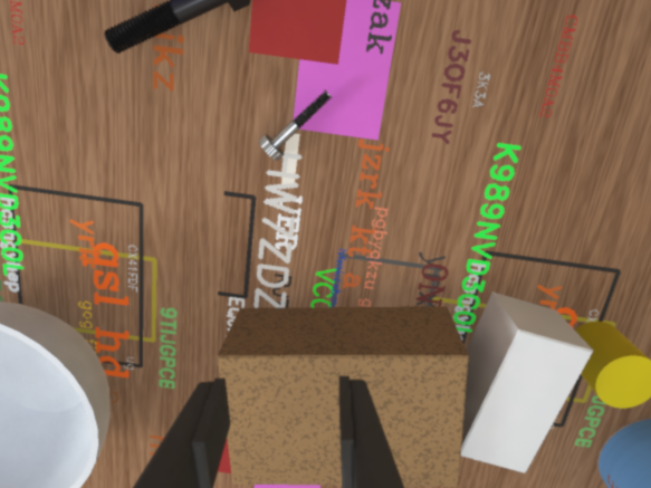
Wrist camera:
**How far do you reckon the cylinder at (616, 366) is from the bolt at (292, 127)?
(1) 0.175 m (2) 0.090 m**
1

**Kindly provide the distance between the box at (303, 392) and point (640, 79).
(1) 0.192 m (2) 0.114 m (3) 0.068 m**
1

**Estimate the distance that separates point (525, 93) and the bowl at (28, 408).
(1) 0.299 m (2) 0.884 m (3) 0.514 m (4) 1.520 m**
1

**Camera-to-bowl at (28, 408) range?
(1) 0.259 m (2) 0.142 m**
1

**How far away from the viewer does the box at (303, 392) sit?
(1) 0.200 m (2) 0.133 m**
1

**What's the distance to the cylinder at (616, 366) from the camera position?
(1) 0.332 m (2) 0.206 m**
2

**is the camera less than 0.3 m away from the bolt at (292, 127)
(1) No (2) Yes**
2

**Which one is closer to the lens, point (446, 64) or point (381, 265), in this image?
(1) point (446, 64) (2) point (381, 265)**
1

